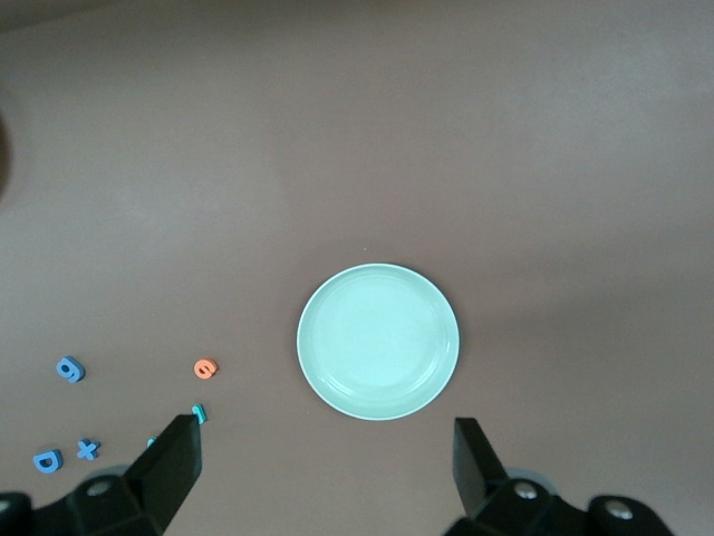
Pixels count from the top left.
hand lateral shift for the green plate at [378, 341]: 39 mm to the right.
fingers to the green plate at [378, 341] forward along the gripper's pointing direction: 379 mm.
